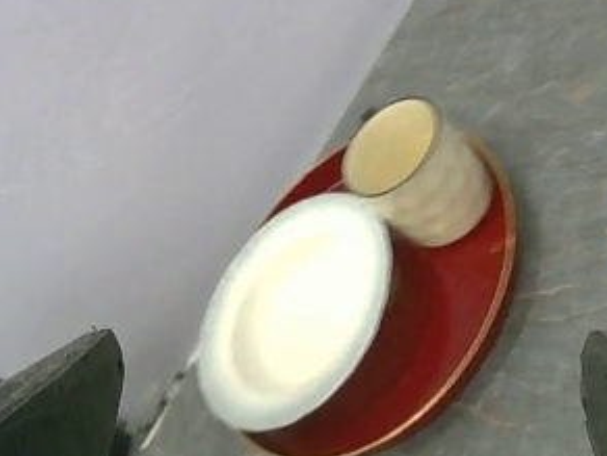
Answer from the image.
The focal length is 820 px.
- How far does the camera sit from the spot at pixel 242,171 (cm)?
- Approximately 87 cm.
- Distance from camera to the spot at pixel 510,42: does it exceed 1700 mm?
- Nope.
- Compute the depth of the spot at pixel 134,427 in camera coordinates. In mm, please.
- Approximately 830 mm.
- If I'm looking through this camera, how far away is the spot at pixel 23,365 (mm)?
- Approximately 781 mm.
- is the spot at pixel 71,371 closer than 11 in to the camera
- Yep.
